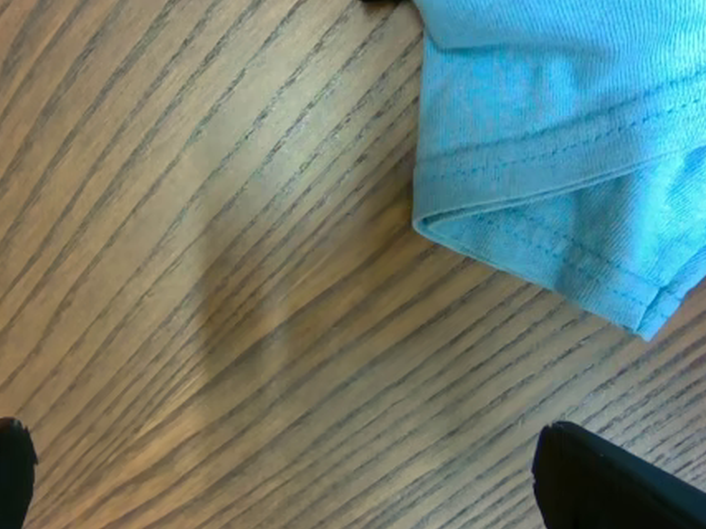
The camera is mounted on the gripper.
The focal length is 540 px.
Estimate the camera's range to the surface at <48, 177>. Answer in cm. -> 16.1 cm
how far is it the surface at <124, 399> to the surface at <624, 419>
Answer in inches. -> 6.2 in
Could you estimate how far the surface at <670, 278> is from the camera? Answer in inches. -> 6.0 in
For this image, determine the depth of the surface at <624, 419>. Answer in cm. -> 17.0 cm
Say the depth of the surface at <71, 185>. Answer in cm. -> 16.1 cm
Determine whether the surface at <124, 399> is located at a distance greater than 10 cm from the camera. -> yes
